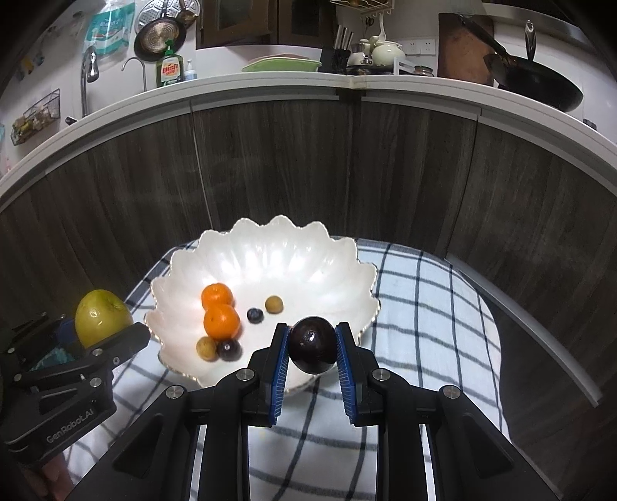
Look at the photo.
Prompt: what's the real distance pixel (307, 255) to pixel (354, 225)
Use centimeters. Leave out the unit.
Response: 46.8

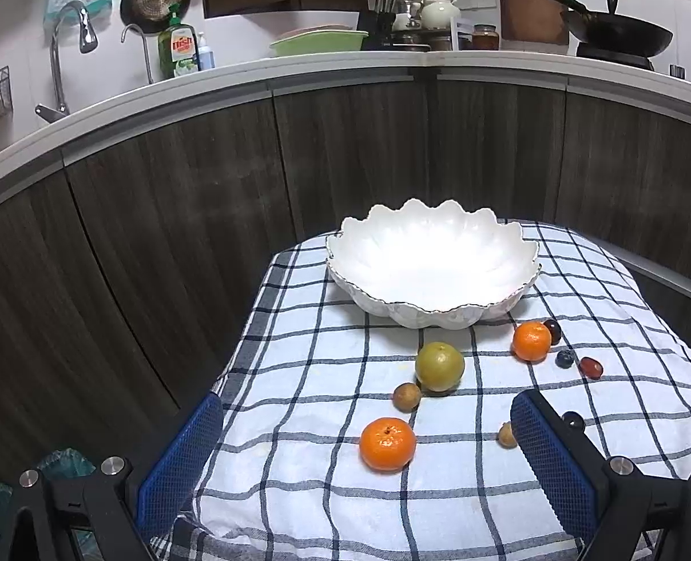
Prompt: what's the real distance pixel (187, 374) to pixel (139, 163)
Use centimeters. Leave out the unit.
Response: 44.4

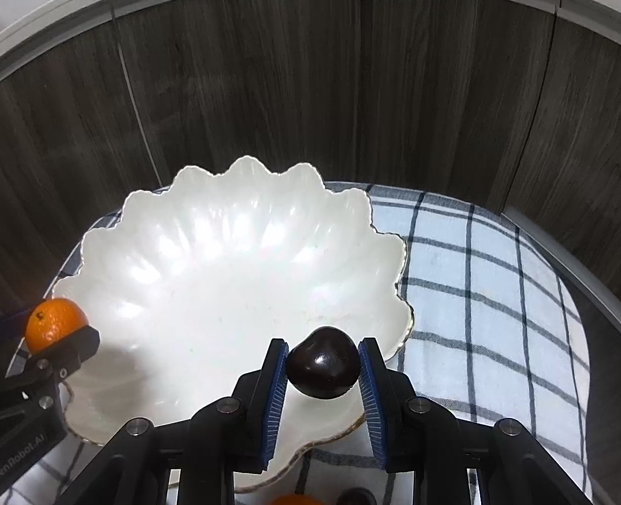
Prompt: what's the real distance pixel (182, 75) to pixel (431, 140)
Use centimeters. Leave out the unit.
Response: 44.0

